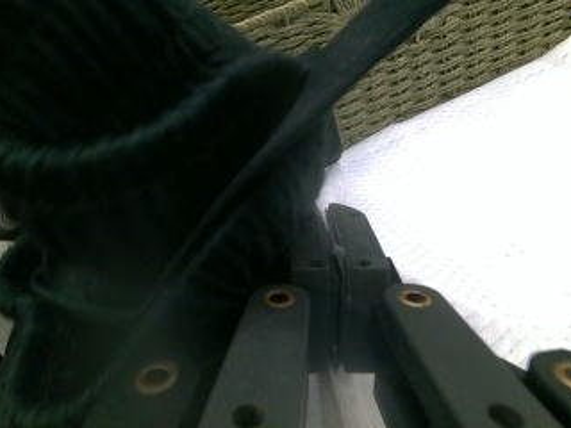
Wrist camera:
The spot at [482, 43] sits 30.9 cm from the camera.
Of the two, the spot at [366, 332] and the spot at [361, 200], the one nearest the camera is the spot at [366, 332].
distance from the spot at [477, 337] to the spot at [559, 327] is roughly 16.3 cm
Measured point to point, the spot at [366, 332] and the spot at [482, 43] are 31.4 cm apart.
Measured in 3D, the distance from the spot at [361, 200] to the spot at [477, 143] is 9.8 cm.
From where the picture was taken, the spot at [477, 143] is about 28.3 cm away.
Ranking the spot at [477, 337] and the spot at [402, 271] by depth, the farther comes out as the spot at [402, 271].
